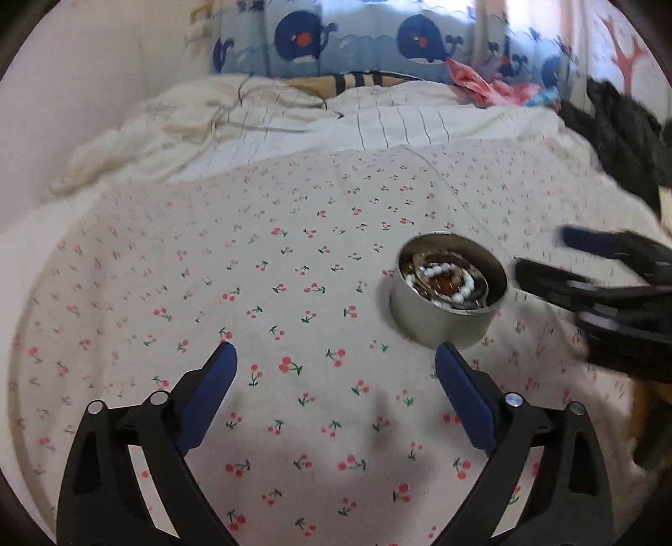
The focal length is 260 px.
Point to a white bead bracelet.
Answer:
(452,283)

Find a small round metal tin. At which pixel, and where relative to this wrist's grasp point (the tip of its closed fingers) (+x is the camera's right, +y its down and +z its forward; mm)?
[441,325], offset (78, 2, 42)

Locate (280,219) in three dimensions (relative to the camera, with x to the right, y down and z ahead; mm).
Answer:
(-66, -68, 312)

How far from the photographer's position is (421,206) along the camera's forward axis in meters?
0.32

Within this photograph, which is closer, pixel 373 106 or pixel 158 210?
pixel 158 210

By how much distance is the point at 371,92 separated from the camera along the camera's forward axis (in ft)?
2.33

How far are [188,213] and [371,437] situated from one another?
15.07 inches

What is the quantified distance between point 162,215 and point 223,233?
0.19 m

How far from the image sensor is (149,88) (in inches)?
22.01

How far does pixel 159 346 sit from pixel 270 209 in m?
0.22

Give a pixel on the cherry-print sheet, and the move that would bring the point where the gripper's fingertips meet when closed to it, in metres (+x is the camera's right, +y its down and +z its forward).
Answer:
[251, 261], offset (-0.085, -0.048, 0.129)

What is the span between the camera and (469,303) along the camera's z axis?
0.18 meters

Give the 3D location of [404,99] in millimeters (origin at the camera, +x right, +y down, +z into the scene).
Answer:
(221, -551, 660)

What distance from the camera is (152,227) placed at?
0.34 m

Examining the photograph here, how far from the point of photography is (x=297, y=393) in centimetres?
17.3

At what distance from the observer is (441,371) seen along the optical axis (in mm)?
107

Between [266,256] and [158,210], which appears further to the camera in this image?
[158,210]

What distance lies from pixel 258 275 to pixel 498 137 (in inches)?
25.46

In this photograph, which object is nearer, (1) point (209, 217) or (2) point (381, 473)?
(2) point (381, 473)

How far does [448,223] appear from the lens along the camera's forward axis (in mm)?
294
